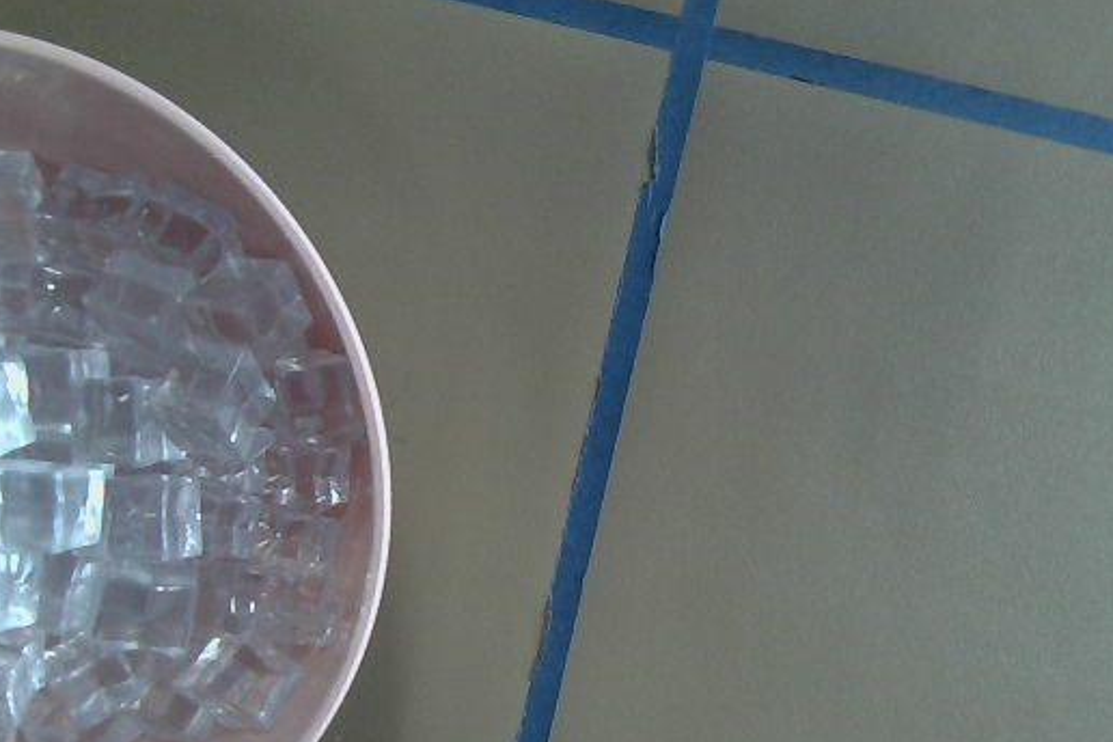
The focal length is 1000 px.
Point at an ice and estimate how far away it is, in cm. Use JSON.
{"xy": [42, 507], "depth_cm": 26.1}
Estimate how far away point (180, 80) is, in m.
0.30
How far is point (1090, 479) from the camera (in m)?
0.32
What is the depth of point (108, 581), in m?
0.27
